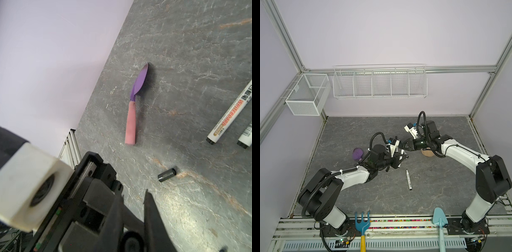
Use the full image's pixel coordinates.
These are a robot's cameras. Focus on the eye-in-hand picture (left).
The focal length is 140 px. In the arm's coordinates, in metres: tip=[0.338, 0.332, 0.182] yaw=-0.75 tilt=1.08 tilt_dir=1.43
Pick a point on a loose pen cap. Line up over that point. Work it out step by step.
Loose pen cap: pixel (167, 173)
Where the gripper would land: (217, 189)
Gap right in the picture ≈ -0.075 m
Gap up in the picture ≈ 0.020 m
Picture right, in the arm's axes = (cos(yaw), sin(yaw)) = (cos(-0.75), sin(-0.75)) = (0.732, -0.682)
Picture up, in the arm's axes = (-sin(yaw), cos(yaw)) = (0.682, 0.732)
Move = gap right * picture right + gap up * picture up = -0.075 * (0.732, -0.682) + 0.020 * (0.682, 0.732) = (-0.041, 0.066) m
Goal = tip + move = (0.338, 0.332) + (-0.041, 0.066) = (0.297, 0.398) m
Length of the move = sqrt((-0.041)^2 + 0.066^2) = 0.078 m
Lined up to begin with (within 0.02 m)? 0.078 >= 0.02, so no
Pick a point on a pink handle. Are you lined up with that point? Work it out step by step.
Pink handle: pixel (132, 109)
Where the gripper would land: (217, 189)
Gap right in the picture ≈ -0.156 m
Gap up in the picture ≈ 0.164 m
Picture right, in the arm's axes = (cos(yaw), sin(yaw)) = (cos(-0.75), sin(-0.75)) = (0.732, -0.682)
Picture up, in the arm's axes = (-sin(yaw), cos(yaw)) = (0.682, 0.732)
Move = gap right * picture right + gap up * picture up = -0.156 * (0.732, -0.682) + 0.164 * (0.682, 0.732) = (-0.002, 0.226) m
Goal = tip + move = (0.338, 0.332) + (-0.002, 0.226) = (0.336, 0.558) m
Length of the move = sqrt((-0.002)^2 + 0.226^2) = 0.226 m
Lined up (within 0.02 m)? 0.226 >= 0.02, so no
